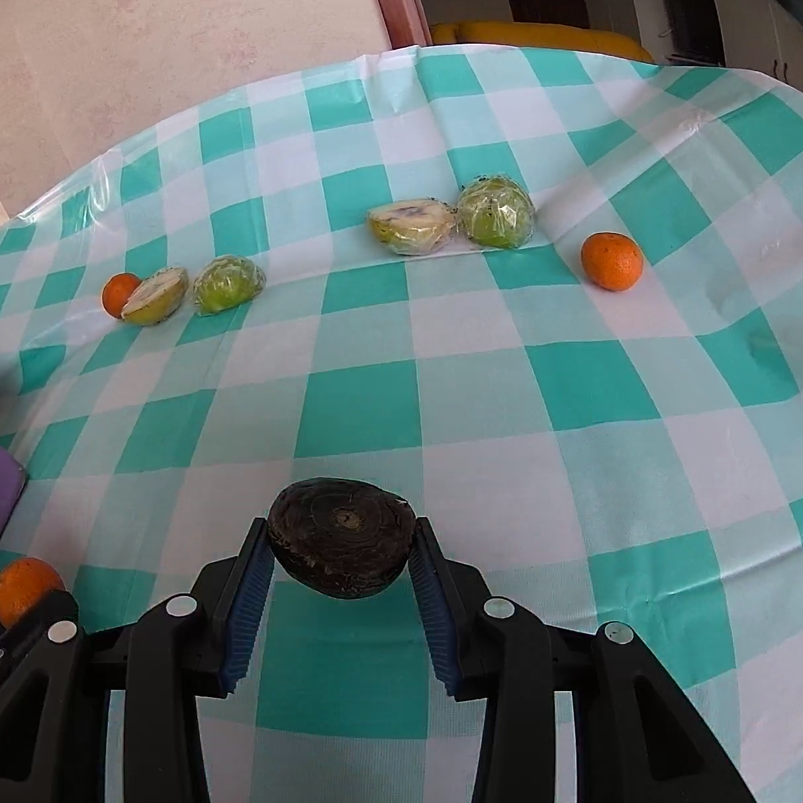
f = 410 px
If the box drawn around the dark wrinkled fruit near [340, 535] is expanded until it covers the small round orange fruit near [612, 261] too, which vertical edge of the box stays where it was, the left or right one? Left.
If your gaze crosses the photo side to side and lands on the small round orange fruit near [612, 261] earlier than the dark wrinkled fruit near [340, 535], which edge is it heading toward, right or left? Left.
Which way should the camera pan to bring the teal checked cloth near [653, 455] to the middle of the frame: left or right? Right.
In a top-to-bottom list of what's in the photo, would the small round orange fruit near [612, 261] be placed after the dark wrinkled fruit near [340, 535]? No.
